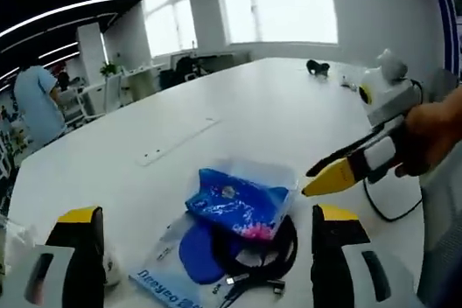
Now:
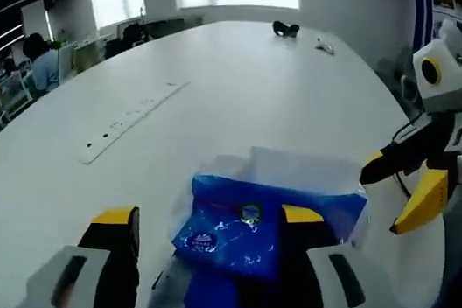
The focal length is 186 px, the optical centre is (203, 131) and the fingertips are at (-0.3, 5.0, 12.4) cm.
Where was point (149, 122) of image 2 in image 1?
[189, 145]
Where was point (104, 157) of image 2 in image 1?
[156, 163]
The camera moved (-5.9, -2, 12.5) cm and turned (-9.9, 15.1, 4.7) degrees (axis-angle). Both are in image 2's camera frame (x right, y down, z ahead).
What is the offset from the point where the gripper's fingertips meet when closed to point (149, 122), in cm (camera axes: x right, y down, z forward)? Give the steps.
Same point in image 1: (189, 145)
Lens distortion: too large to triangulate
Estimated depth ≈ 30.4 cm
Right of the camera ≈ -9.1 cm
Down from the camera ≈ -1.4 cm
From the fingertips = (right, down, depth) − fingertips = (-9.1, -1.4, 30.4) − (-0.3, 5.0, 12.4) = (-8.8, -6.4, 18.0) cm
Is that point where the fingertips would close? no
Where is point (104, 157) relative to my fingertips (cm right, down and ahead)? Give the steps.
Same point in image 1: (156, 163)
Lens distortion: large, but it mostly cancels out here
Corrected for the turn = (156, 163) rotated by (9.9, -15.1, -4.7) degrees = (102, 138)
Parallax in y = 138 − 157 = -19 px
Pixels from centre = 138 − 131 = 7 px
Depth = (focal length × move down − pixels from centre × move ahead) / parallax = (186 × (-2) − 7 × 12.5) / (-19) = (-372 − 87.5) / (-19) = -459.5 / (-19) = 24.2 cm
Right of the camera ≈ -14.4 cm
Down from the camera ≈ 3.8 cm
From the fingertips = (right, down, depth) − fingertips = (-14.4, 3.8, 24.2) − (-0.3, 5.0, 12.4) = (-14.1, -1.2, 11.8) cm
Is that point where the fingertips would close? no
